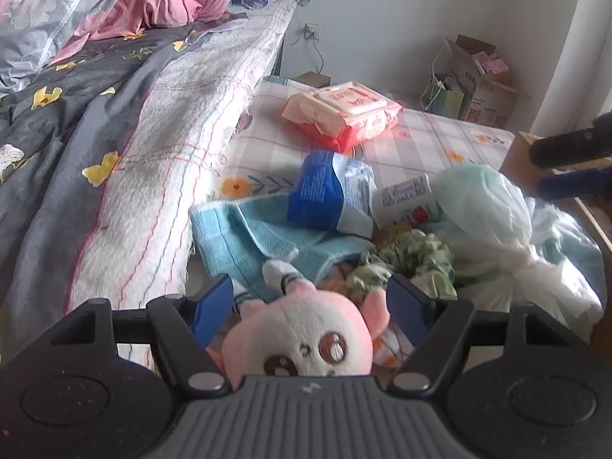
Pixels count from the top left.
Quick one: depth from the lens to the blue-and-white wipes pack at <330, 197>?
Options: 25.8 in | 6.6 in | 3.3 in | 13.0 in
13.0 in
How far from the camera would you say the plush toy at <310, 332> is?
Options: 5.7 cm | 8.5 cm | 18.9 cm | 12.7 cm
18.9 cm
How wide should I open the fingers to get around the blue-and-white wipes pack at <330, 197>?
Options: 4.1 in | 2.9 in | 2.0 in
2.9 in
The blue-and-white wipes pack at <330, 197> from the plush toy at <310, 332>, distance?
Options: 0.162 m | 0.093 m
0.162 m
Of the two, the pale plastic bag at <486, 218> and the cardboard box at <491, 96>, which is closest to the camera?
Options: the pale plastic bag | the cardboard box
the pale plastic bag
